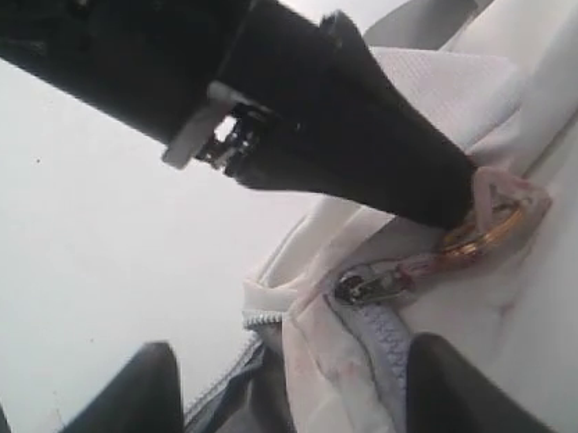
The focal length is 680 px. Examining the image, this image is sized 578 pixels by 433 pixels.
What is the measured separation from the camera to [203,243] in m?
0.41

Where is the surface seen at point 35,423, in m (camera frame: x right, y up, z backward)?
(-0.158, -0.129, -0.424)

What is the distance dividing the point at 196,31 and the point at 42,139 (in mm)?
442

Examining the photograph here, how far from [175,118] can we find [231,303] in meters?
0.23

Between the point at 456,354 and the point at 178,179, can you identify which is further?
the point at 178,179

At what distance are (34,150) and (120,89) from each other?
1.413ft

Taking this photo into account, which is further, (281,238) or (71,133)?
(71,133)

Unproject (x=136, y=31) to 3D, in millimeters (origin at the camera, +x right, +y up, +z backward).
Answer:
(-33, 41, -151)

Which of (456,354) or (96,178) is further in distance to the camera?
(96,178)

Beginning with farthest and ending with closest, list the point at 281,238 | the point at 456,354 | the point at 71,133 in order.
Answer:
the point at 71,133
the point at 281,238
the point at 456,354

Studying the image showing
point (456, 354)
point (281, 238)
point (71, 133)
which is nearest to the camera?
point (456, 354)

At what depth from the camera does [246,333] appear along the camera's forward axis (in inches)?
14.49

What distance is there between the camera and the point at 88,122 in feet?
1.75

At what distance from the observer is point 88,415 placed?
0.305 ft

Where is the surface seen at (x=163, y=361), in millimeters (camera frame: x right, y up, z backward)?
(-20, -23, -110)

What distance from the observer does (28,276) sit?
491 mm

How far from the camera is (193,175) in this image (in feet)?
1.46

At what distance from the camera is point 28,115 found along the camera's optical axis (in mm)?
582

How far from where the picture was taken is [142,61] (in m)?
0.15

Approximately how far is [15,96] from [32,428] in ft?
1.02

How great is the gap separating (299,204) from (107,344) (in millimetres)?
149

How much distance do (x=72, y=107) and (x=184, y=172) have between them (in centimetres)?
15.8

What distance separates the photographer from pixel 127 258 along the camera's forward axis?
44.5cm
